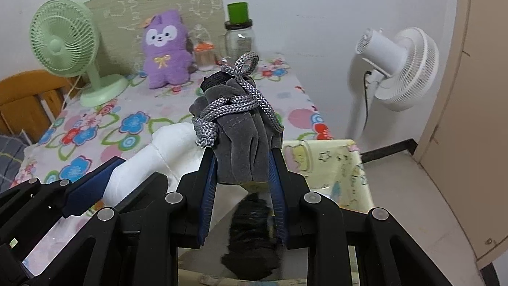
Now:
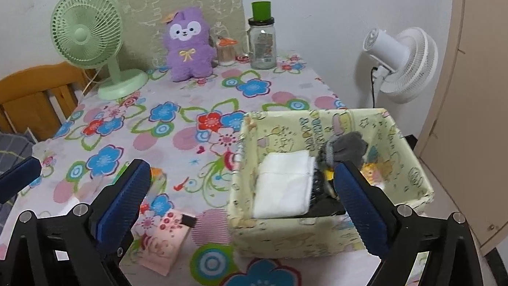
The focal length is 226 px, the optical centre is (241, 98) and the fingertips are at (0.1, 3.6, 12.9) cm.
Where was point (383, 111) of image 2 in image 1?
[349, 144]
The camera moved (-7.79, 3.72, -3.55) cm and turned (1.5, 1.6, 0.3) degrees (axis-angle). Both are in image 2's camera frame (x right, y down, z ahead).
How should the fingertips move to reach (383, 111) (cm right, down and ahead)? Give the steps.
Same point in image 1: (349, 144)
Lens distortion: too large to triangulate
Depth: about 26.2 cm
Right of the camera: about 19.1 cm
Down from the camera: about 1.8 cm
From the fingertips = (right, down, depth) - fingertips = (19.1, 1.8, 26.2) - (0.1, 3.6, 12.9) = (19.0, -1.8, 13.3) cm
If I closed now, would that point be between the fingertips? no
